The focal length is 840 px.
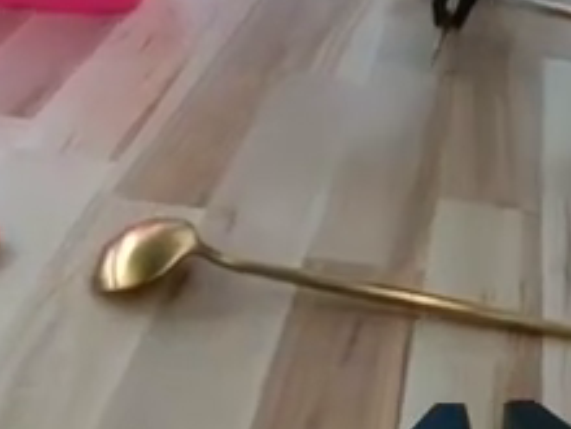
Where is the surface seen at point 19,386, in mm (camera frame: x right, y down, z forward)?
(-80, 53, 267)

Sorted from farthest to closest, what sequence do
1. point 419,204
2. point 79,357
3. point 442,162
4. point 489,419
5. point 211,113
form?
point 211,113 > point 442,162 > point 419,204 > point 79,357 > point 489,419

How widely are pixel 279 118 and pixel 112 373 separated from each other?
0.536ft

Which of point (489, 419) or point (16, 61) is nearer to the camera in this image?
point (489, 419)

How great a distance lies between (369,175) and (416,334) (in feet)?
0.312

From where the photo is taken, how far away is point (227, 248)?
12.60 inches

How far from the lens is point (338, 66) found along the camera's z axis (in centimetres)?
43.8

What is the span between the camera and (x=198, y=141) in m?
0.379

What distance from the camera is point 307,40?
1.505 ft

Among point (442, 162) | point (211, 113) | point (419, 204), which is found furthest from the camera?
point (211, 113)

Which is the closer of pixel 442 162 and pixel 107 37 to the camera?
pixel 442 162

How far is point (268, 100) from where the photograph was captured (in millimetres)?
408

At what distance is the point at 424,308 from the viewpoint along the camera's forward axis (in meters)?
0.291

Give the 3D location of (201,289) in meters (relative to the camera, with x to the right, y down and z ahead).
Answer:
(-0.028, 0.027, 0.302)

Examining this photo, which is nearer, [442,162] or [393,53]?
[442,162]

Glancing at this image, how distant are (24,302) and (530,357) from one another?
0.171 meters

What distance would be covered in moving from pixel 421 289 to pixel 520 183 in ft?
0.279

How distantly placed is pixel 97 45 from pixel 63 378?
0.226 metres

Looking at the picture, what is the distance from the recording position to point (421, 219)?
1.098 feet

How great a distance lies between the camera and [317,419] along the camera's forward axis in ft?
0.833

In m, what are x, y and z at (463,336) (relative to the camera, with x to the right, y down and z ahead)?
(0.061, 0.042, 0.281)

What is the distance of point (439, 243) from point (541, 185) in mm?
64

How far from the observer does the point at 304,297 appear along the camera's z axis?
29.8 centimetres
